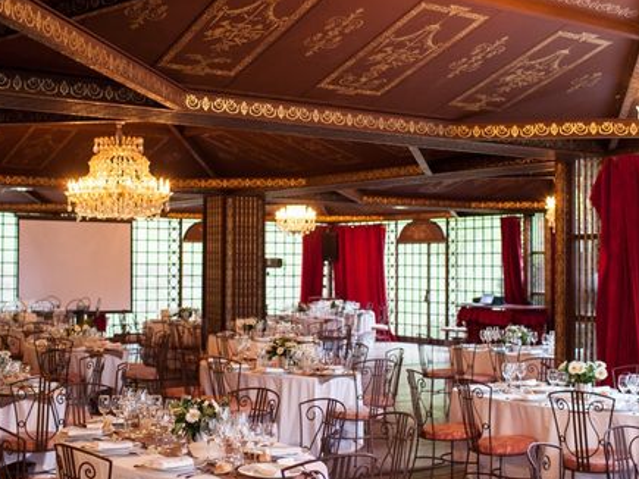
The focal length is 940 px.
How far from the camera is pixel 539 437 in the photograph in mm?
7451

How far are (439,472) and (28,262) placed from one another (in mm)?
13230

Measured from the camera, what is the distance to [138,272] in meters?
22.6

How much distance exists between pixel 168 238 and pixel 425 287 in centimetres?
640

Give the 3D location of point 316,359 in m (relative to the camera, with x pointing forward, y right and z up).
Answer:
(9.81, -0.03, -1.25)

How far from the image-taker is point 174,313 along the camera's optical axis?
698 inches

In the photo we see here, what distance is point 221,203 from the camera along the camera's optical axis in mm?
15885

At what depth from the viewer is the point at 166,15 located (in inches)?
260

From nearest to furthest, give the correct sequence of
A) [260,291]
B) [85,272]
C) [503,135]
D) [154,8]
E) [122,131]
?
[154,8] → [503,135] → [122,131] → [260,291] → [85,272]

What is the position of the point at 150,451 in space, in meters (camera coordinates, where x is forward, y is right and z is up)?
(5.53, -0.99, -1.25)

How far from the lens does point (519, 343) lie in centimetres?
1152

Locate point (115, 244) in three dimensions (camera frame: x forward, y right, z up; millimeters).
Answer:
(20473, -4457, -112)

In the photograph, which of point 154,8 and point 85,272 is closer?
point 154,8

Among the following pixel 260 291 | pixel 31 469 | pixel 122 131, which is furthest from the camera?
pixel 260 291

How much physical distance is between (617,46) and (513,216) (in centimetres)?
1277

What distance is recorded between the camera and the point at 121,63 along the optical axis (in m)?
6.65

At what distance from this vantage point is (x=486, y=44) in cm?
775

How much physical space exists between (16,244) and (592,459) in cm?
1613

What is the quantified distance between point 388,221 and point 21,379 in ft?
51.8

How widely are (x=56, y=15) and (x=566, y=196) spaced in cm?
684

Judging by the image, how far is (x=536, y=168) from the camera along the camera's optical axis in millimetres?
12318

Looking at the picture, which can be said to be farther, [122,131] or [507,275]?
[507,275]
